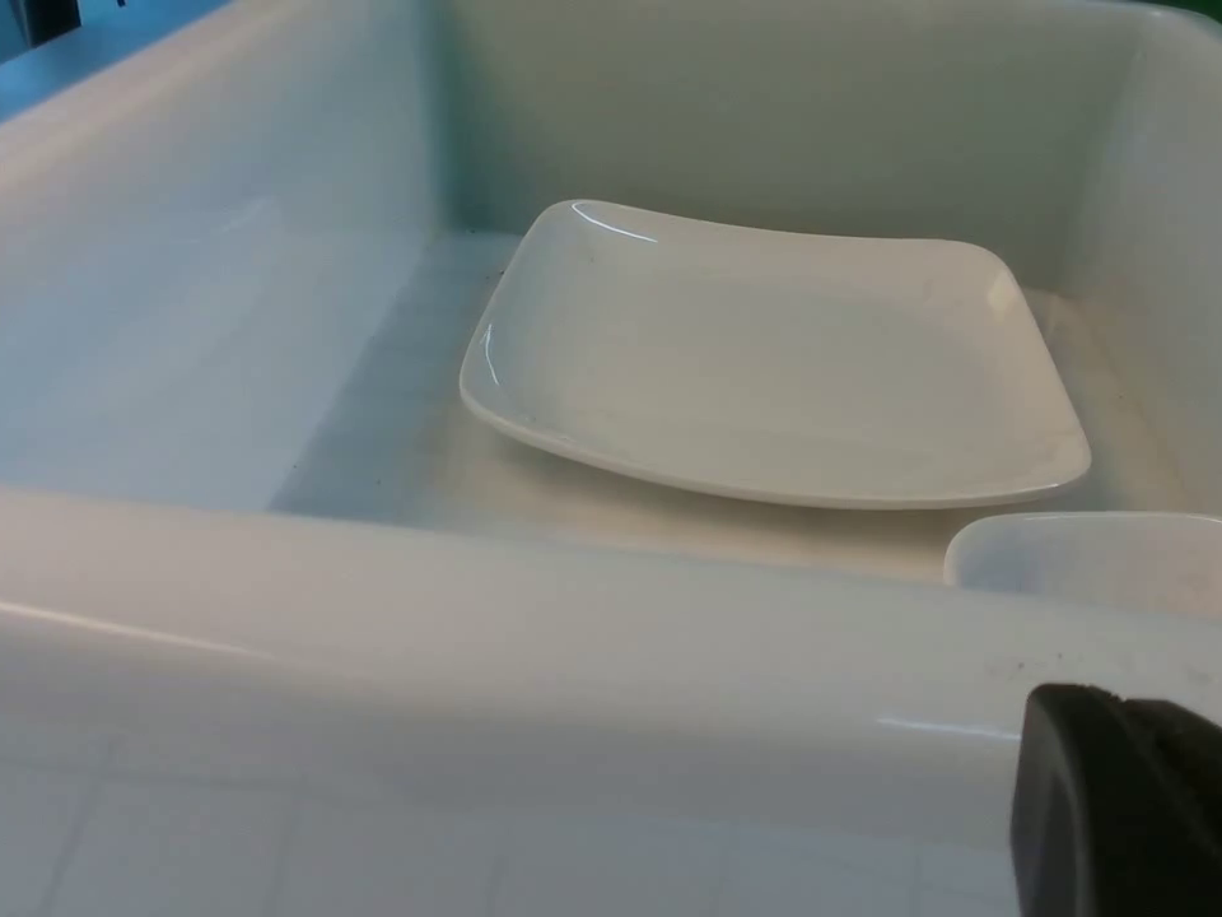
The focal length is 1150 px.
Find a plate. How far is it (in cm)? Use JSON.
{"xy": [755, 364], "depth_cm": 46.8}
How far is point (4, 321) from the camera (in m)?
0.24
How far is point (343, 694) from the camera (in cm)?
12.1
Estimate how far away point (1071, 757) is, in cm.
9.7
